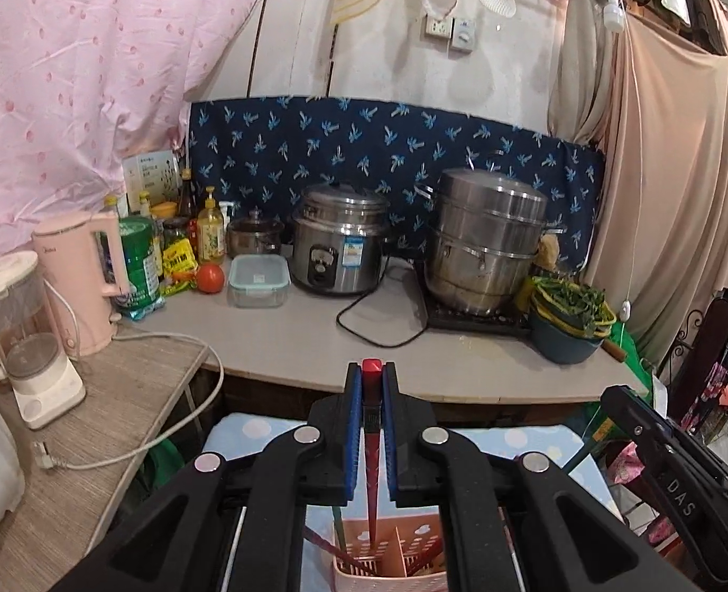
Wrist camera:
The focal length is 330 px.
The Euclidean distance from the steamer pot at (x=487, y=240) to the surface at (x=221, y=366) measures 23.3 in.
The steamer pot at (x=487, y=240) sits 26.1 in from the camera.
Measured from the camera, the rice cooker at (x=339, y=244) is 29.9 in away.
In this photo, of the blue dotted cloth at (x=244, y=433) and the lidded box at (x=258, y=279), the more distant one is the lidded box.
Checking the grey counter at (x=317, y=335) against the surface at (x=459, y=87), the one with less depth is the grey counter at (x=317, y=335).
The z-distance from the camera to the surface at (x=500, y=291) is 28.0 in.
